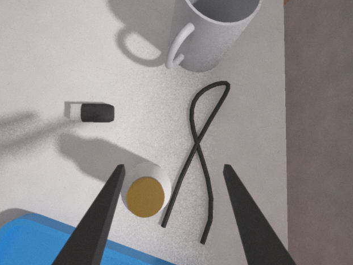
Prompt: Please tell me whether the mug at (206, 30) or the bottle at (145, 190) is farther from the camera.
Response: The more distant is the mug.

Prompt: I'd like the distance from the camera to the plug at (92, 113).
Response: The depth is 9.5 inches.

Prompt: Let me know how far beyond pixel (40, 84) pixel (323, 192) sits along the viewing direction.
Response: Roughly 11.7 inches farther from the camera.

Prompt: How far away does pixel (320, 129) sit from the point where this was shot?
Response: 22.6 inches, roughly.

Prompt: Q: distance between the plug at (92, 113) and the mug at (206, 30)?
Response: Roughly 6.6 inches.

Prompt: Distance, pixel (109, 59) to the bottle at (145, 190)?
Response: 8.1 inches or so.

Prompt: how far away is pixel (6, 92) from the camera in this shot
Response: Pixel (6, 92) sits about 9.7 inches away.

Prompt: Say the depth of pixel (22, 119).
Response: Close to 9.6 inches.

